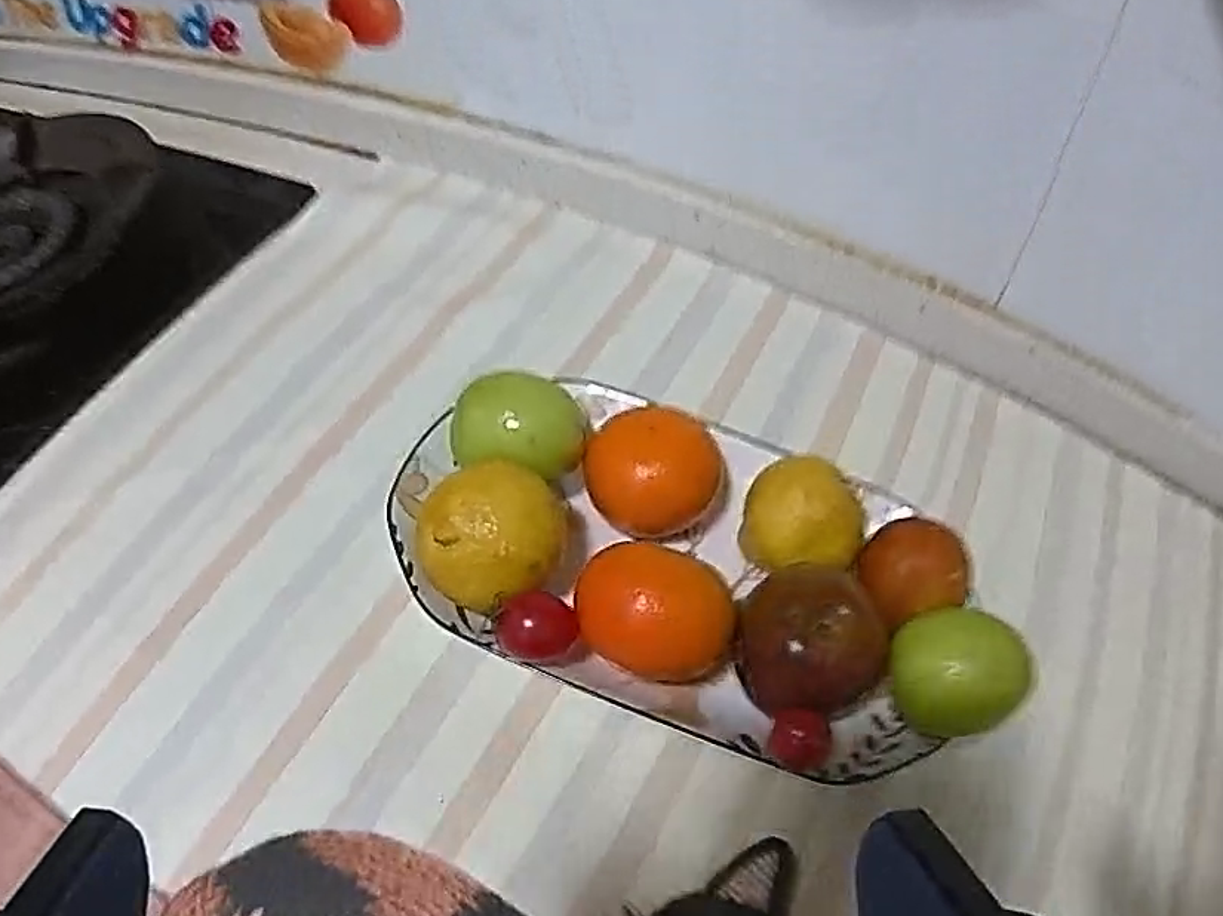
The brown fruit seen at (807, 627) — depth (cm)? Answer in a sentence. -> The brown fruit seen at (807, 627) is at a depth of 33.5 centimeters.
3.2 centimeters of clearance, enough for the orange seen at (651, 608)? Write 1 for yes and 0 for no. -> 0
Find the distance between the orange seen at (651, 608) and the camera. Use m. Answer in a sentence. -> Looking through the camera, the orange seen at (651, 608) is about 0.342 meters away.
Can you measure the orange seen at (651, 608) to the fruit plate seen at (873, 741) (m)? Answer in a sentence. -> Between the orange seen at (651, 608) and the fruit plate seen at (873, 741), the distance is 0.119 meters.
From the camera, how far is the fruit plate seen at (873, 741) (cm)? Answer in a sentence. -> In camera coordinates, the fruit plate seen at (873, 741) has a depth of 36.0 centimeters.
